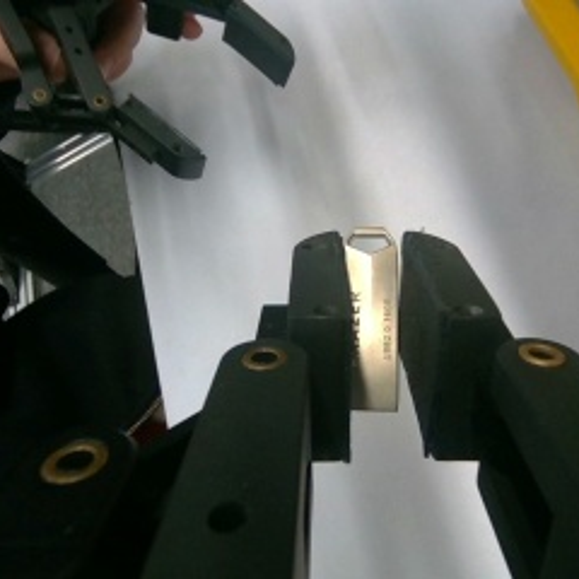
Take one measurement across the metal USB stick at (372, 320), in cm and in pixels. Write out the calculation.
Actual size ≈ 3.4 cm
Edge pixels: (372, 227), (372, 411)
Size in pixels = 411 − 227 = 184 px
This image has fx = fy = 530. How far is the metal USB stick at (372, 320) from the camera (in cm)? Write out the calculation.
Depth = focal length × actual size / size in pixels = 530 × 3.4 / 184 = 9.8 cm
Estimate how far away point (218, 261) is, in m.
0.318
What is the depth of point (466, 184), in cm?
27.5
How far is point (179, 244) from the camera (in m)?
0.333
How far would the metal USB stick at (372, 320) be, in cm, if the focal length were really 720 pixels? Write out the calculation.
Depth = focal length × actual size / size in pixels = 720 × 3.4 / 184 = 13.3 cm
